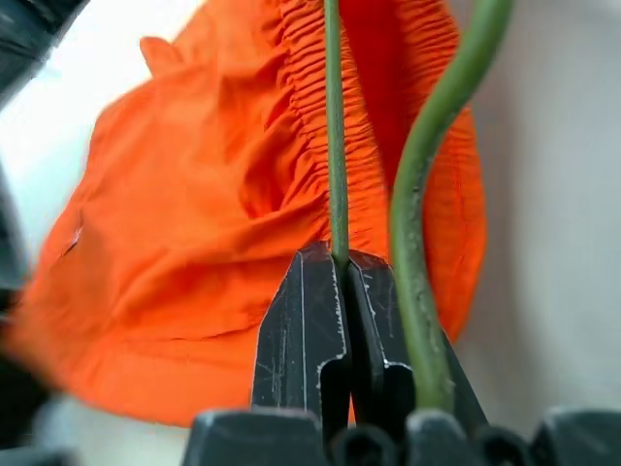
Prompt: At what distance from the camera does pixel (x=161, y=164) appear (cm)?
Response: ~24.6 centimetres

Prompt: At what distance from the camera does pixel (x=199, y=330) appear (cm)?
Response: ~18.3 centimetres

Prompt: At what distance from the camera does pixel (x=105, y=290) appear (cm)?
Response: ~23.4 centimetres

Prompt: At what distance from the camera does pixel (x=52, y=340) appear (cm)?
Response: ~25.7 centimetres

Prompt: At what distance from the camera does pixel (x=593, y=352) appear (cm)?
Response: ~12.5 centimetres

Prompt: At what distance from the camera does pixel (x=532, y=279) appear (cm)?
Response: ~14.0 centimetres

